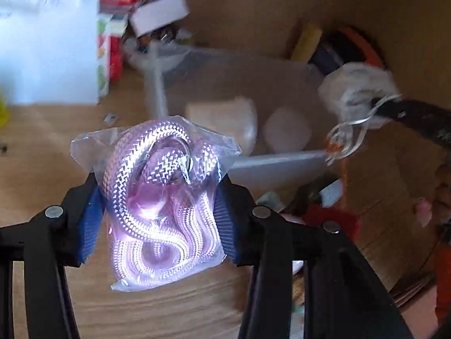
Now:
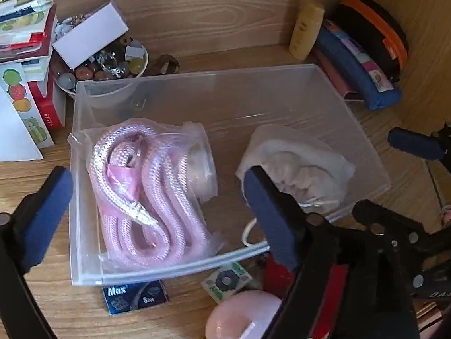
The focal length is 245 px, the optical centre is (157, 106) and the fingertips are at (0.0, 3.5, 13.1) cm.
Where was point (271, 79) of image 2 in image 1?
[288, 70]
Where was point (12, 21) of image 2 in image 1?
out of view
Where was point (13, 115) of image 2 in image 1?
[93, 57]
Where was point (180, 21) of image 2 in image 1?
[219, 19]
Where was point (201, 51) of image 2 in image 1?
[228, 46]
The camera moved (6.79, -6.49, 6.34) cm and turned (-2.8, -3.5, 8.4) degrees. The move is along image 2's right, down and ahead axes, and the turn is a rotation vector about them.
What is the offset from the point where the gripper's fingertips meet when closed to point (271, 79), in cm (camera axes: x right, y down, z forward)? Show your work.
Same point in image 1: (288, 70)
Lens distortion: too large to triangulate
Estimated depth ≈ 23.7 cm
Right of the camera ≈ 12.0 cm
Down from the camera ≈ -2.8 cm
Offset = (right, down, depth) − fingertips = (12.0, -2.8, 23.7) − (0.0, 3.5, 13.1) = (12.0, -6.3, 10.6) cm
Between the fingers? no
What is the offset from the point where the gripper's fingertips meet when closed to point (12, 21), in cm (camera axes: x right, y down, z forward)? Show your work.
Same point in image 1: out of view, so can't triangulate
Estimated depth ≈ 17.3 cm
Right of the camera ≈ -12.5 cm
Down from the camera ≈ -7.2 cm
Offset = (right, down, depth) − fingertips = (-12.5, -7.2, 17.3) − (0.0, 3.5, 13.1) = (-12.5, -10.7, 4.2) cm
Between the fingers? no
